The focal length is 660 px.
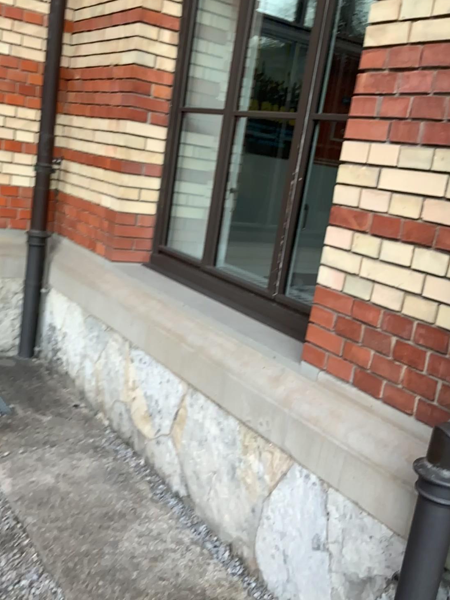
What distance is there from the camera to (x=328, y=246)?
2254 mm

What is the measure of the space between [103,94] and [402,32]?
7.72ft

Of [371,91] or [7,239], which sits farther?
[7,239]

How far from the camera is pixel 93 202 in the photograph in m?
4.07

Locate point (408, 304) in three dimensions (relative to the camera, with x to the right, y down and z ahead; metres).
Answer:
(0.55, 0.01, 1.98)

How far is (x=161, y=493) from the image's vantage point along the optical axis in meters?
2.92

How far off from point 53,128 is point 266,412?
8.96ft

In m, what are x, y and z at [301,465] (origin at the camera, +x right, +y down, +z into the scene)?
(0.26, 0.57, 2.25)

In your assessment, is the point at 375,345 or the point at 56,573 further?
the point at 56,573

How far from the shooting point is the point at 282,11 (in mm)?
3794

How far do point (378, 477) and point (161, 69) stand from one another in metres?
2.52

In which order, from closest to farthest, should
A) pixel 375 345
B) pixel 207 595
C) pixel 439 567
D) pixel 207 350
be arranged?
pixel 439 567 < pixel 375 345 < pixel 207 595 < pixel 207 350

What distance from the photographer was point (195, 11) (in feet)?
12.0

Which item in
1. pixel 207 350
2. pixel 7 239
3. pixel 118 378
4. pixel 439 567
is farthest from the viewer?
pixel 7 239

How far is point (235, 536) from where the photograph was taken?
2592 mm

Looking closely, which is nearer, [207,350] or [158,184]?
[207,350]

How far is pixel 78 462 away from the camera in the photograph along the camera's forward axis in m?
3.08

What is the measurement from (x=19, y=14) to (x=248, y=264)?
2.21 m

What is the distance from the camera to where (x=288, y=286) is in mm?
2918

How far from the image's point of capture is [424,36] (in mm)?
1938

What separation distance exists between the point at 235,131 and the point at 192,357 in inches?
45.0

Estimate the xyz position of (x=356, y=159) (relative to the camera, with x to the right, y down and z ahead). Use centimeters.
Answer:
(43, -46, 217)

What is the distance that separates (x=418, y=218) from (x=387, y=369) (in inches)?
18.8
